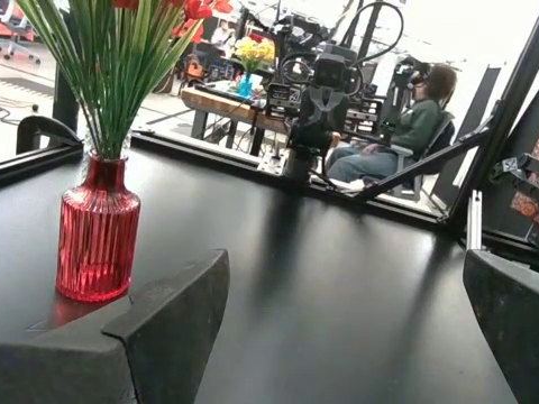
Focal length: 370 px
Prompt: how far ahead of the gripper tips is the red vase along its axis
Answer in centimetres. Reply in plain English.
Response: 17.4 cm in the pointing direction.

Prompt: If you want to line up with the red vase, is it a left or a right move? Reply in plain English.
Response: Left, no doubt.

